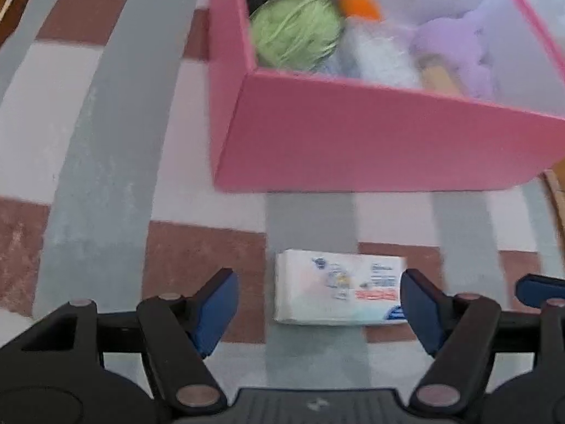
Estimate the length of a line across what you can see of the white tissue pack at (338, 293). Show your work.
Physical size ≈ 4.1 cm
Opposite edges: (336, 326), (341, 253)
Size in the image = √((341 − 336)² + (326 − 253)²) = 73 px
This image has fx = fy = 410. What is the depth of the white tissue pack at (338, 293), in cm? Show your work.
Depth = focal length × physical size / size in the image = 410 × 4.1 / 73 = 23.0 cm
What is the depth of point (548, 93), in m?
0.31
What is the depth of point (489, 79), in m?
0.37
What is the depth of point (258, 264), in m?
0.23
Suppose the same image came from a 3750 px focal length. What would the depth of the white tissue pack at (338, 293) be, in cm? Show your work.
Depth = focal length × physical size / size in the image = 3750 × 4.1 / 73 = 210.6 cm
